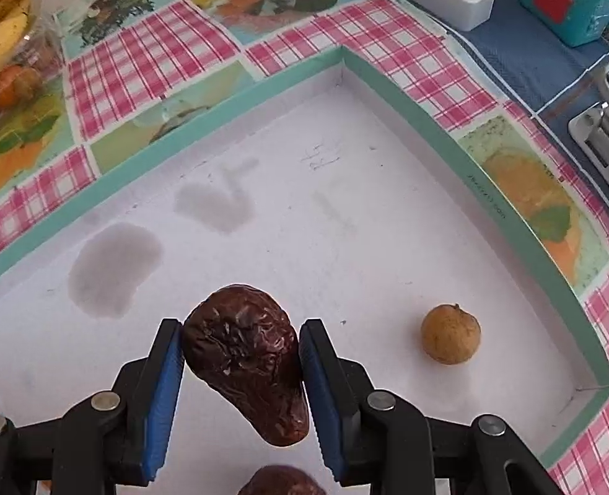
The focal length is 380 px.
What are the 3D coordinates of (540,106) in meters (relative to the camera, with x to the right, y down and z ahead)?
(0.166, -0.091, 0.211)

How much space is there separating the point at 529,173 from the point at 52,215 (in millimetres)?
270

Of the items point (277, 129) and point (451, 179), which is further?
point (277, 129)

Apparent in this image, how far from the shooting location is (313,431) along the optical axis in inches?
6.07

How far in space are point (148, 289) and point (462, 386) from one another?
16.1 cm

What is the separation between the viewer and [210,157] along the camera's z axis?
0.671 feet

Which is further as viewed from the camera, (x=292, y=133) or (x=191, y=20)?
(x=191, y=20)

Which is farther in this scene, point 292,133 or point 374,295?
point 292,133

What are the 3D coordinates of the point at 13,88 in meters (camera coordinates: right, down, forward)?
(-0.235, -0.133, 0.226)

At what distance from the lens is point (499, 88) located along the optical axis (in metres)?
0.217

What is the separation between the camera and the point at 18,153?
0.713ft

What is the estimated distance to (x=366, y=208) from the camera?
0.189m

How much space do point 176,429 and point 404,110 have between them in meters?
0.193

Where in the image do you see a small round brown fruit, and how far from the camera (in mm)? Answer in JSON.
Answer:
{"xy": [450, 335], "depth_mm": 145}

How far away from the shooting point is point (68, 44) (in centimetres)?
27.1

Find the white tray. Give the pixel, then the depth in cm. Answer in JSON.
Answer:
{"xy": [364, 202], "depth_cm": 19.0}

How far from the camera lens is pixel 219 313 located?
10.6 cm

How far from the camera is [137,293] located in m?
0.180

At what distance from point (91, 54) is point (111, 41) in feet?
0.069
